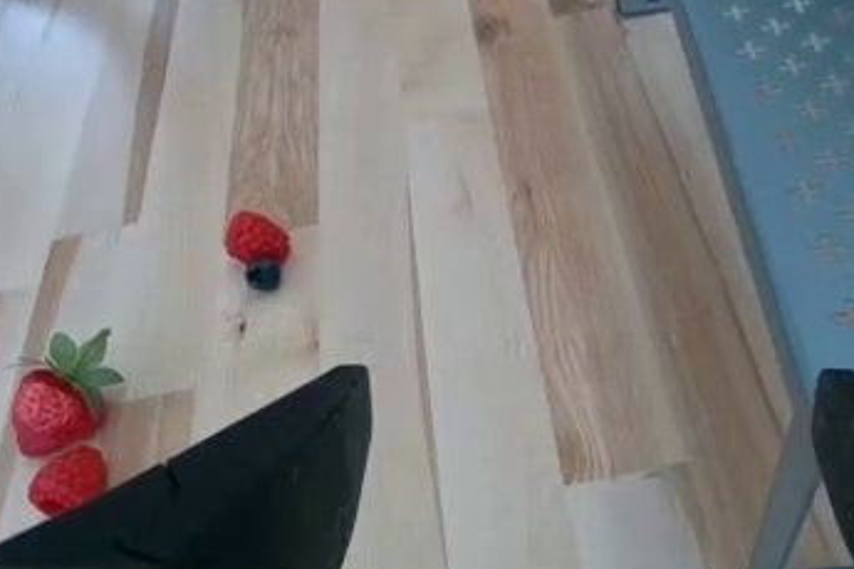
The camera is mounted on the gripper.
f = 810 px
distance from fingertips to the small dark blue berry located at (261, 275): 10.7 inches.
distance from fingertips to the larger strawberry located at (58, 399): 10.7 inches.
